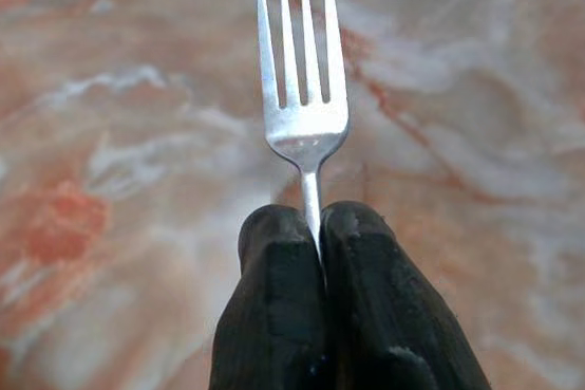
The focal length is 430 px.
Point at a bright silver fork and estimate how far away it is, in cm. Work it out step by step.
Position in the image: (303, 132)
Opposite edges: (264, 119), (347, 113)
Apparent size = √((347 − 264)² + (119 − 113)²) = 83 px
Actual size ≈ 2.3 cm
Distance from the camera = focal length × actual size / apparent size = 430 × 2.3 / 83 = 11.9 cm
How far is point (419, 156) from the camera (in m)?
0.206
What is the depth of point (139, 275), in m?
0.169
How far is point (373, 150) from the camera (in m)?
0.209
